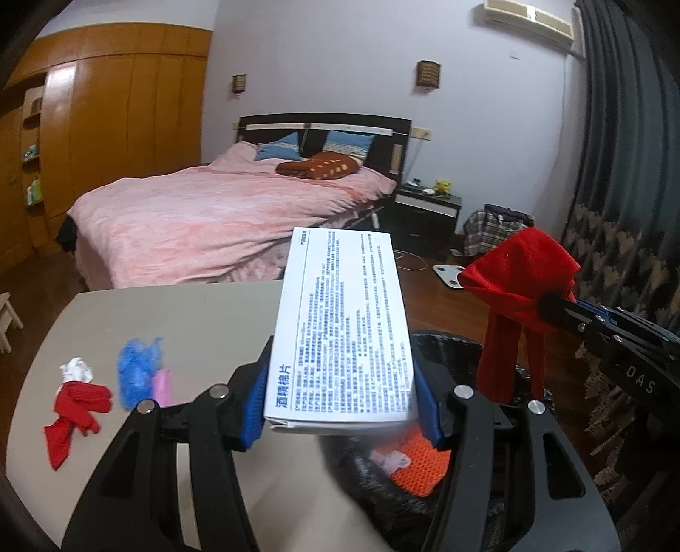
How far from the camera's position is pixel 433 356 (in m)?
0.422

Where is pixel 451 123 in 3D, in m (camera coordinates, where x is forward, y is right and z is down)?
(1.705, 0.889, -1.250)

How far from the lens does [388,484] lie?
18.3cm

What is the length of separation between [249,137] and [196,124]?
3.753ft

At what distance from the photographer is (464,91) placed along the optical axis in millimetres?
1532

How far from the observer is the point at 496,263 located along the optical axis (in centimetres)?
16.6

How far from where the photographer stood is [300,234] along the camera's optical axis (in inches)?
5.27

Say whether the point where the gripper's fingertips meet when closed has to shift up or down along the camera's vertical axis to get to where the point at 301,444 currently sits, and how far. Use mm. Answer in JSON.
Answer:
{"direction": "down", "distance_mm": 152}

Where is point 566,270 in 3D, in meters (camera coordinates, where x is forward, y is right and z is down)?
(0.124, 0.148, -0.005)

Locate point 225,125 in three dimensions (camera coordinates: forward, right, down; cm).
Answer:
(264.7, -146.7, -193.2)

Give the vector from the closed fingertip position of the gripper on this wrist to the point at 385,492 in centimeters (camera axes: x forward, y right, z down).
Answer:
(4.4, 4.0, 15.8)

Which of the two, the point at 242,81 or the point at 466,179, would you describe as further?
the point at 242,81

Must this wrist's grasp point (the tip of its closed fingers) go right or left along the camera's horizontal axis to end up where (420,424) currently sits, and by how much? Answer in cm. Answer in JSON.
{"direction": "right", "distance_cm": 2.7}

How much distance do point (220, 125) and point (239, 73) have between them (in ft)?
2.419

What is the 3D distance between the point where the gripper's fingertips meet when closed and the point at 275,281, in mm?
430

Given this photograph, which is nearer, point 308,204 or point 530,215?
point 308,204

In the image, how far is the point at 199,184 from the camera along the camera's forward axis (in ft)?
4.258

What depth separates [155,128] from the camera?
218.7 centimetres

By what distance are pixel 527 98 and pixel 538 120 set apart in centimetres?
20.0

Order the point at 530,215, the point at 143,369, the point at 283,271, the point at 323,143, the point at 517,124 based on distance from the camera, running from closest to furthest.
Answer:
the point at 143,369
the point at 283,271
the point at 517,124
the point at 530,215
the point at 323,143

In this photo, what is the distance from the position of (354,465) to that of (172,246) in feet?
2.340

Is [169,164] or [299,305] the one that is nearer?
[299,305]

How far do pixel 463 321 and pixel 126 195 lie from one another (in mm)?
2007

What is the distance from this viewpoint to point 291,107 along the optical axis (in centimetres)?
221.9

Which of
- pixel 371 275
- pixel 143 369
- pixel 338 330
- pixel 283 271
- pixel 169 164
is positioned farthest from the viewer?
pixel 169 164

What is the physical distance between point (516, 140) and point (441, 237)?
1075 mm

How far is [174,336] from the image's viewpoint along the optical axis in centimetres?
35.8
